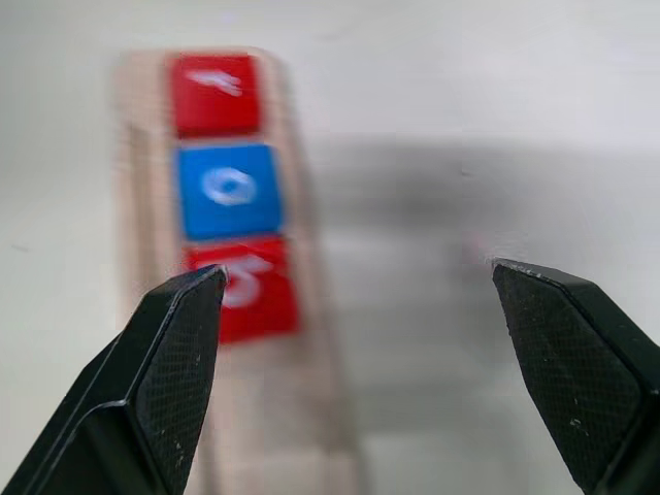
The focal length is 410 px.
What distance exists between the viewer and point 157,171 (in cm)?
13.9

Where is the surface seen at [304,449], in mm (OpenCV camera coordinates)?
(-6, 61, 122)

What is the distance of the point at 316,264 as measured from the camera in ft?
0.461

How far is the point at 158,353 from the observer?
2.52 inches

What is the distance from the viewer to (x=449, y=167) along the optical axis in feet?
0.524

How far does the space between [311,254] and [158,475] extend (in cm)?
8.8

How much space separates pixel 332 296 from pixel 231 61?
0.094 m

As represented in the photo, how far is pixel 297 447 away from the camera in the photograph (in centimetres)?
12.2

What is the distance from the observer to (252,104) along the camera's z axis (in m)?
0.147

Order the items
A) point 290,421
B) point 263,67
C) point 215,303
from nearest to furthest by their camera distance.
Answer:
point 215,303 → point 290,421 → point 263,67

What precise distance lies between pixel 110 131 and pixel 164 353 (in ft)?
0.361

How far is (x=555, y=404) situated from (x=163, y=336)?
7.2 centimetres

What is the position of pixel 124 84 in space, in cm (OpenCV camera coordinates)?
(-7.3, -5.9, 14.7)

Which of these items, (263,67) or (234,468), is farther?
(263,67)

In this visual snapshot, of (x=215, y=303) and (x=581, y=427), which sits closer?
(x=581, y=427)

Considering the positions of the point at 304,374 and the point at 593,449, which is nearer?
the point at 593,449

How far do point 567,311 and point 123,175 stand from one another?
13.5 centimetres

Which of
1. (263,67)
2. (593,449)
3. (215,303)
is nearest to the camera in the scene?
(593,449)

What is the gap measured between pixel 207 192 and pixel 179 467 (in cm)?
8.7

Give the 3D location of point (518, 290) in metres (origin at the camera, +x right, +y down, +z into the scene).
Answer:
(0.044, 0.010, 0.091)

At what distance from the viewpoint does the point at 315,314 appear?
0.440 feet

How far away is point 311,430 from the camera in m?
0.124

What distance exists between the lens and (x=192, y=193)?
0.438 feet
